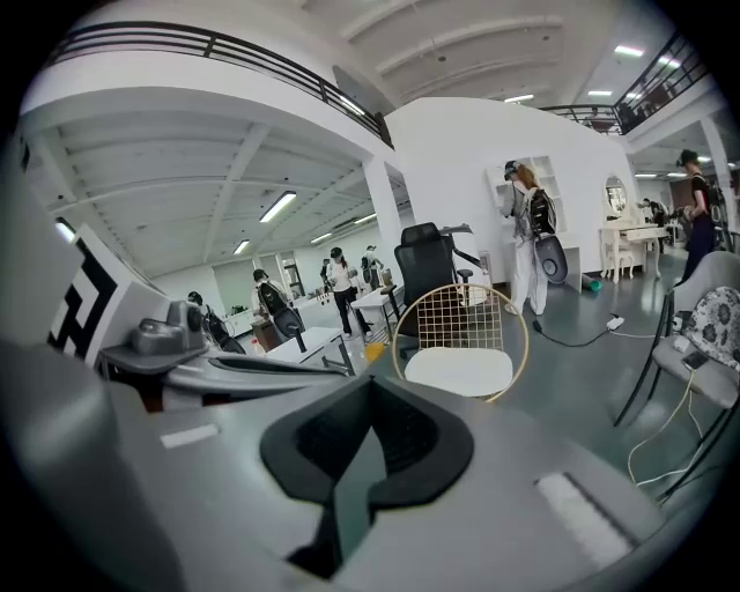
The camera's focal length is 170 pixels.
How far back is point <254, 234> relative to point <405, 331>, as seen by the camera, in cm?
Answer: 308 centimetres.
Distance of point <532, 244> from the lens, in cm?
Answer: Close to 124 centimetres.
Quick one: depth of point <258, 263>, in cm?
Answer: Approximately 502 centimetres.
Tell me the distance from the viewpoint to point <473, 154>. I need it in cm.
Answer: Approximately 201 centimetres.
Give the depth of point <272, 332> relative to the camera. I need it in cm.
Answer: Depth: 259 centimetres.
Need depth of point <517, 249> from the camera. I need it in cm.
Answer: About 135 centimetres.
